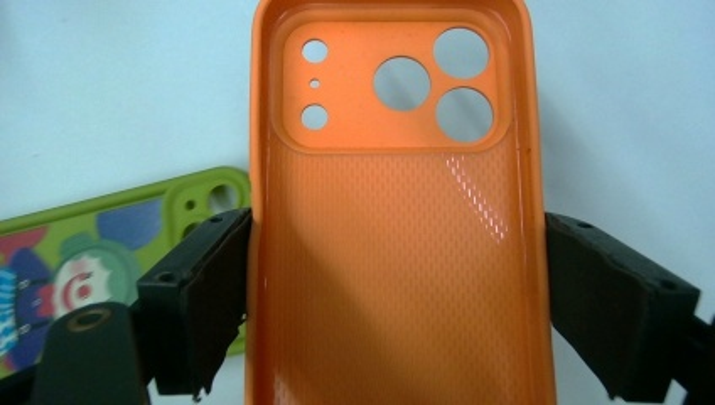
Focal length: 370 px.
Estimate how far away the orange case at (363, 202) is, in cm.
8.7
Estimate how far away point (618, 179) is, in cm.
15.3
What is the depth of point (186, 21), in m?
0.187
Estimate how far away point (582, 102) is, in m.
0.162
